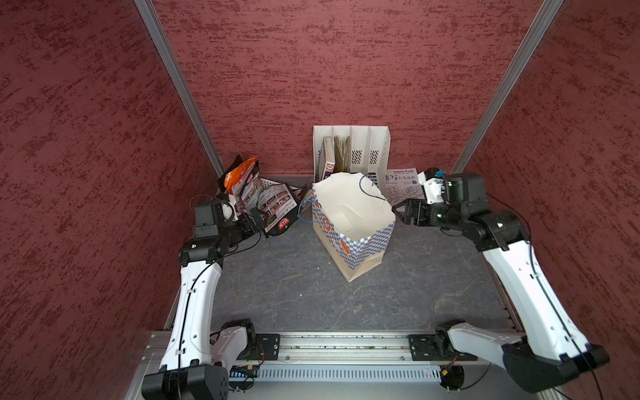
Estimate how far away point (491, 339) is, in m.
0.52
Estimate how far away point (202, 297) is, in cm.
44.2
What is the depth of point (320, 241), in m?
0.98
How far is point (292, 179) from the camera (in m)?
1.23
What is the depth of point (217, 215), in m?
0.57
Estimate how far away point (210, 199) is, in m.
0.65
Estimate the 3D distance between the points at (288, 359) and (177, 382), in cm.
38.9
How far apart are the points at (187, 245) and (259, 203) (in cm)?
52.6
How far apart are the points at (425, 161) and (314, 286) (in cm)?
80.0
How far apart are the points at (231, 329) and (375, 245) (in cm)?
48.3
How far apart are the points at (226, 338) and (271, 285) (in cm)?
30.4
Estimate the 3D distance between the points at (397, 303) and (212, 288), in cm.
63.0
